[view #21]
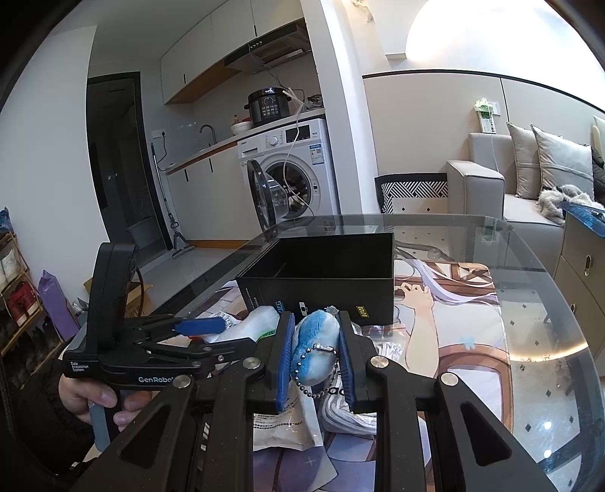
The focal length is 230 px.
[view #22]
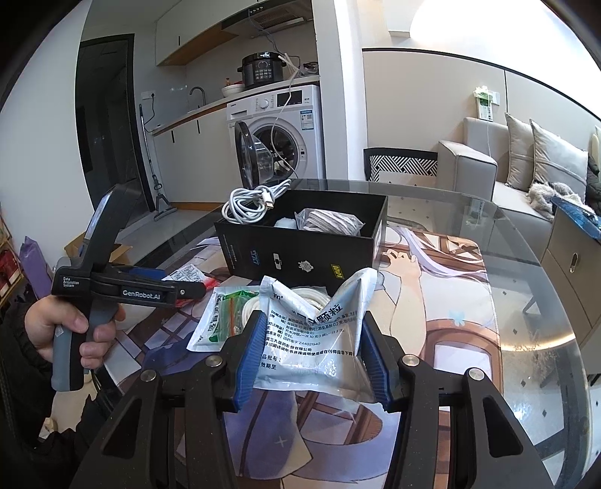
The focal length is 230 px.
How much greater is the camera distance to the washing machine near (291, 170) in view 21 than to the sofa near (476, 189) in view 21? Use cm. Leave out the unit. 56
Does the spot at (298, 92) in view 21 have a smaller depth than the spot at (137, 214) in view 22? Yes.
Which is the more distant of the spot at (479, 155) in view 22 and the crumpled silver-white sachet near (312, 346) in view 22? spot at (479, 155) in view 22
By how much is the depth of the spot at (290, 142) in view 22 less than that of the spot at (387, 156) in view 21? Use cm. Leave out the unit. 35
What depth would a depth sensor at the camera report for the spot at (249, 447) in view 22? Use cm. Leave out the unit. 11
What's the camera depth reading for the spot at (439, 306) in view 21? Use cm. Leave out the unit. 25
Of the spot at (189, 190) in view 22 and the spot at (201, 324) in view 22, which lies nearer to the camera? spot at (201, 324) in view 22
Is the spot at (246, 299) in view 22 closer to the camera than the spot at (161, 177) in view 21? Yes.
